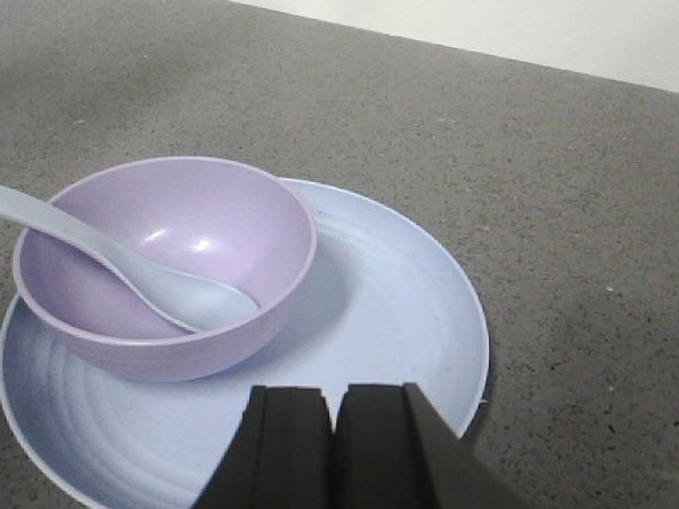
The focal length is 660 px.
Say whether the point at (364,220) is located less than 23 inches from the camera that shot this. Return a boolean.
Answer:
true
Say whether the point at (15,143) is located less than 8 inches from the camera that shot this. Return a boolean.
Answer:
false
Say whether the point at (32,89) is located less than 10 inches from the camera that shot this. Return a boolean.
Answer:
false
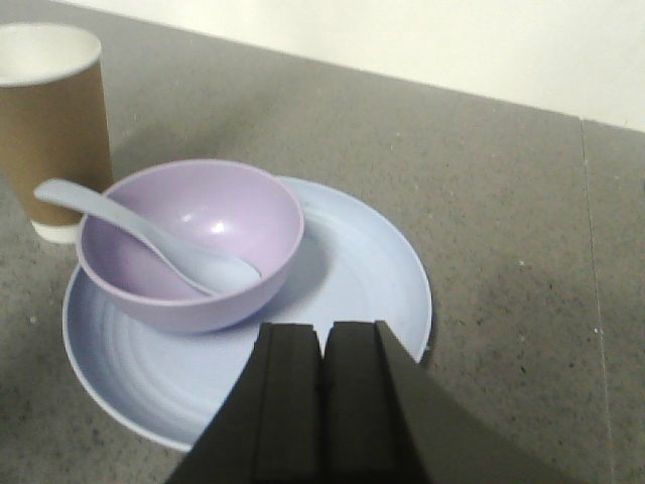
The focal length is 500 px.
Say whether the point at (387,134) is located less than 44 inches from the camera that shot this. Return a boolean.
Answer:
true
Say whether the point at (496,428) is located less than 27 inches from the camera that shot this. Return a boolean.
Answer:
true
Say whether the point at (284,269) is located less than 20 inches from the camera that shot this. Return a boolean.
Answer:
true
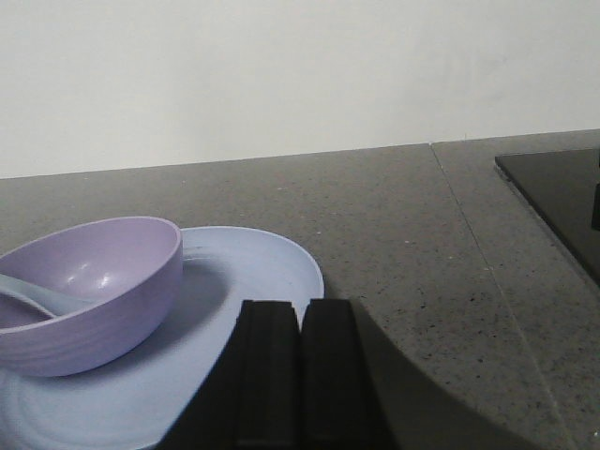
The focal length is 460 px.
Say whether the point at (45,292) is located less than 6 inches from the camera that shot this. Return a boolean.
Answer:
false
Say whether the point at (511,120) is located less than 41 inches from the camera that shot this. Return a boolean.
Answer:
true
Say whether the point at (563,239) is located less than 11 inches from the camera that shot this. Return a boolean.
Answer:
false
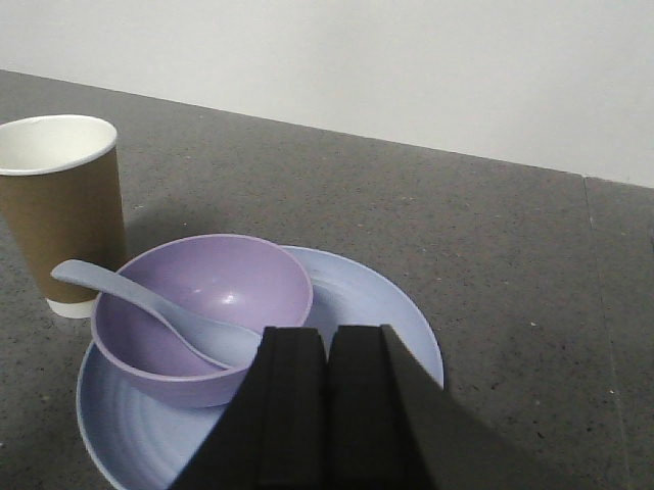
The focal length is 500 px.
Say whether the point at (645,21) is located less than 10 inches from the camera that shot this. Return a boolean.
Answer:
false
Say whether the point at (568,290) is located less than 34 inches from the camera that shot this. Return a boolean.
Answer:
true
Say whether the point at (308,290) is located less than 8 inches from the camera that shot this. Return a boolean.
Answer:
false
